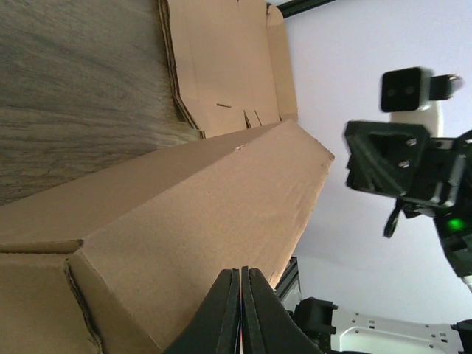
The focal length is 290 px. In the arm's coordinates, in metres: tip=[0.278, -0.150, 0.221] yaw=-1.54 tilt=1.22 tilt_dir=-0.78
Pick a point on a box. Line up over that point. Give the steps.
Box: at (113, 254)
Spot straight below the gripper: (202, 283)
Gap right in the image ~ -0.028 m
Gap up in the image ~ 0.010 m
Image right, in the arm's axes = (cos(yaw), sin(yaw)) = (cos(-1.54), sin(-1.54)) = (0.031, -1.000)
Image up, in the arm's axes = (-sin(yaw), cos(yaw)) = (1.000, 0.031)
Move = gap right * image right + gap up * image up = -0.028 * (0.031, -1.000) + 0.010 * (1.000, 0.031) = (0.009, 0.028) m
Goal = tip + move = (0.278, -0.150) + (0.009, 0.028) = (0.287, -0.122) m
Distance to move = sqrt(0.009**2 + 0.028**2) = 0.029 m
Lined up to begin with (within 0.02 m)? 0.029 >= 0.02, so no
